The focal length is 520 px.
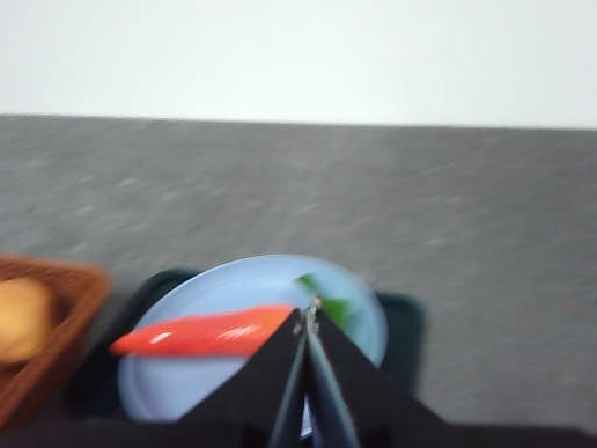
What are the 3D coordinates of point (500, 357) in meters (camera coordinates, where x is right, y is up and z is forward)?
(0.159, -0.105, 0.410)

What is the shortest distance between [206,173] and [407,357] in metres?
0.405

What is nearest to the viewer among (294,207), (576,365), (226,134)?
(576,365)

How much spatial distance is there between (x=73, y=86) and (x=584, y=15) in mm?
774

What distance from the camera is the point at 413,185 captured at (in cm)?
63.0

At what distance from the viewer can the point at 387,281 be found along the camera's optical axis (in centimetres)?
49.5

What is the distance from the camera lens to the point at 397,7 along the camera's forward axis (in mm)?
680

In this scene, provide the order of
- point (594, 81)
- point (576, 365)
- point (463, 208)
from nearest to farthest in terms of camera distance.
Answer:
1. point (576, 365)
2. point (463, 208)
3. point (594, 81)

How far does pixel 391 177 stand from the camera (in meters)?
0.650

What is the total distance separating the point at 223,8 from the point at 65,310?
1.603 ft

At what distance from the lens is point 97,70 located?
862mm

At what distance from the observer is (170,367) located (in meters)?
0.420

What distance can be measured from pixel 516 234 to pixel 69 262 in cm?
47.4

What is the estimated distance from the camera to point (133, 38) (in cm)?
81.3

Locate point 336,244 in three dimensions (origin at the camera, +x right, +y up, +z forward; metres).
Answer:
(0.040, -0.022, 0.550)

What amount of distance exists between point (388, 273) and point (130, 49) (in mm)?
575

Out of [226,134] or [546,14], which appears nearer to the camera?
[546,14]

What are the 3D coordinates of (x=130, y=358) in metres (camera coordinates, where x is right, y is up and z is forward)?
(-0.130, -0.104, 0.408)

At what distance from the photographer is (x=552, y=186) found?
1.959 feet

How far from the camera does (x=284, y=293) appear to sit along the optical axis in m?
0.468

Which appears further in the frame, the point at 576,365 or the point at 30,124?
the point at 30,124

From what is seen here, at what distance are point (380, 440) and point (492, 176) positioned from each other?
0.616m

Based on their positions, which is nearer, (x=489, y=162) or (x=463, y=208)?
(x=463, y=208)
